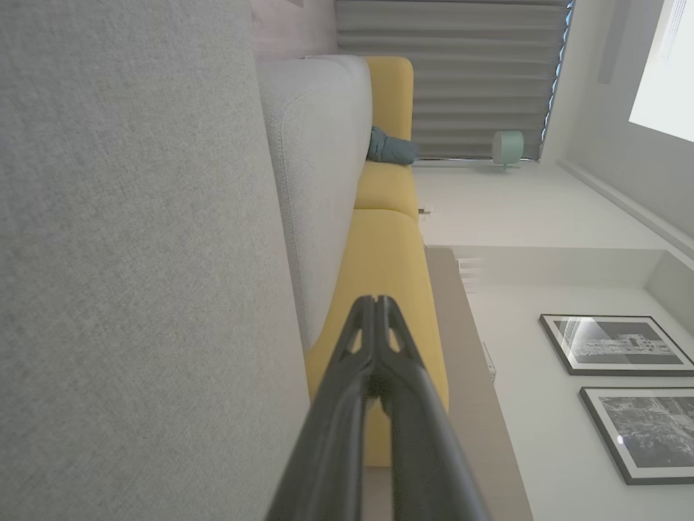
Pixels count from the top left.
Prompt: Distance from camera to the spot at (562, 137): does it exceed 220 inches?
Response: nope

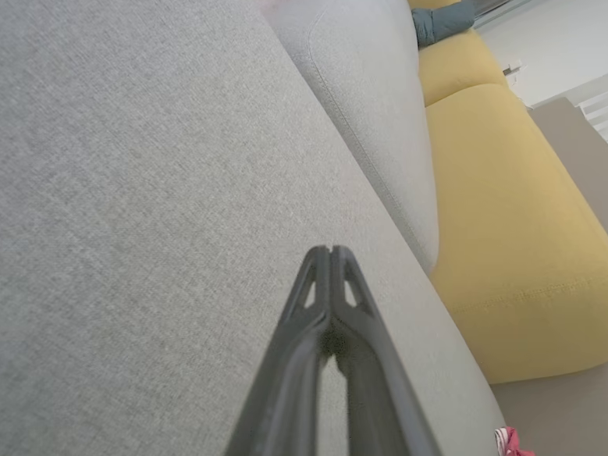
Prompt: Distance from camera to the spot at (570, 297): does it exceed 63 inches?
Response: nope

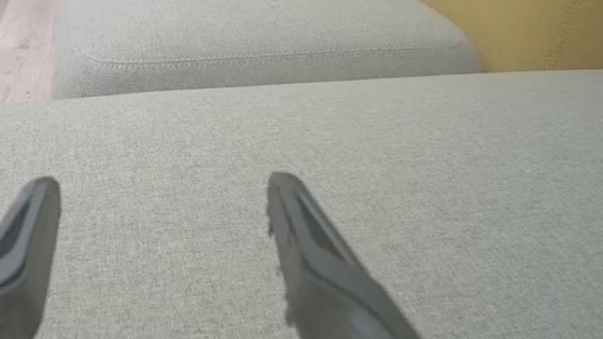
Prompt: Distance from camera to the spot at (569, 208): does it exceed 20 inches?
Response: nope

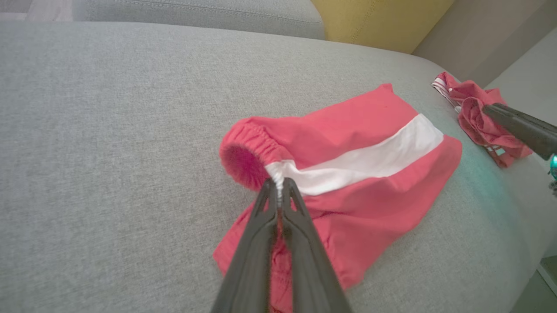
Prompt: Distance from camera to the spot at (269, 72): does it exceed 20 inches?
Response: nope

